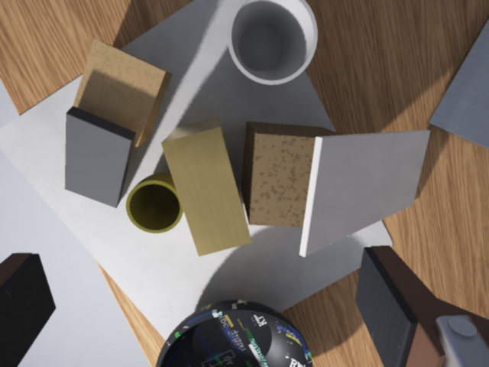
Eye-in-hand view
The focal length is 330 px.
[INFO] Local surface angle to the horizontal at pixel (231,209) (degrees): 0
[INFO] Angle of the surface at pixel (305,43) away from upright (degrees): 8
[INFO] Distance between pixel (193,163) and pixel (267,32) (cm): 15.2
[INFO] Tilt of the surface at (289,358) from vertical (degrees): 36
